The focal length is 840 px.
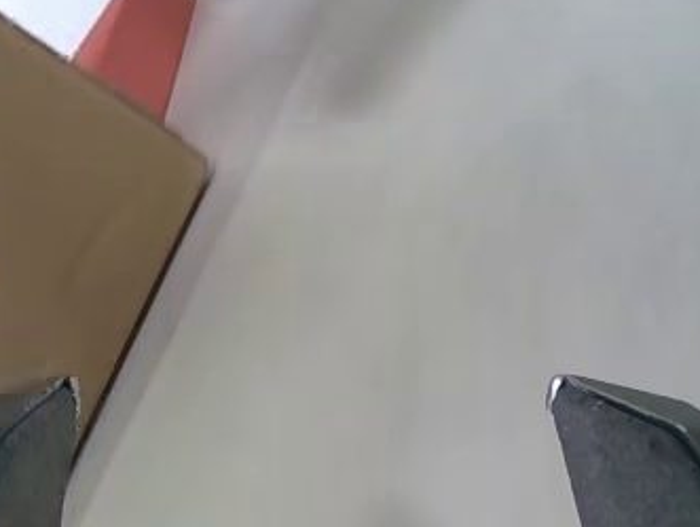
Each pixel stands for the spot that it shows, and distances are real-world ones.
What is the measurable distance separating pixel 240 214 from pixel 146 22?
0.853 ft

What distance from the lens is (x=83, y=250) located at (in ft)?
0.943

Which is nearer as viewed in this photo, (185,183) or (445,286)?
(445,286)

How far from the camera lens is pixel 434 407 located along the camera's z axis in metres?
0.143

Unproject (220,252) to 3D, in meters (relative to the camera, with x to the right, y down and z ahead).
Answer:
(-0.042, -0.003, 0.273)

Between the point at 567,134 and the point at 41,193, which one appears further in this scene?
the point at 41,193

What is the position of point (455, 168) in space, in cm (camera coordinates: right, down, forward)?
(2.1, -1.9, 18.2)

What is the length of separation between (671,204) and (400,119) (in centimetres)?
9.9

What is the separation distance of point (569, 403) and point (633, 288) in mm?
26

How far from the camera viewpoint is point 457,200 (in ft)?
0.573

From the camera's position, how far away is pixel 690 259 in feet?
0.386

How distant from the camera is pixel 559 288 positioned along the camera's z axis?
0.135 meters

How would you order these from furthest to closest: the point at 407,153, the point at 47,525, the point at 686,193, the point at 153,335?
1. the point at 153,335
2. the point at 407,153
3. the point at 686,193
4. the point at 47,525

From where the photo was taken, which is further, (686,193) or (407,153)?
(407,153)

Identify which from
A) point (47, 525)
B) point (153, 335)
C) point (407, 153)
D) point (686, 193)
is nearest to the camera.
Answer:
point (47, 525)

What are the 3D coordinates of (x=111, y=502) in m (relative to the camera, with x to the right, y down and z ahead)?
(-0.068, 0.068, 0.229)

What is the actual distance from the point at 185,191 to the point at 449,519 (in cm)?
21.5

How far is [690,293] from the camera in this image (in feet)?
0.370

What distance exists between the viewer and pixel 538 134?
165 mm

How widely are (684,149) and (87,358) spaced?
20.8cm

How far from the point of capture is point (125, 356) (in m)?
0.292

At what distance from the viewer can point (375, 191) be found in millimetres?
205

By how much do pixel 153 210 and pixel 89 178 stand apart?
2.5cm
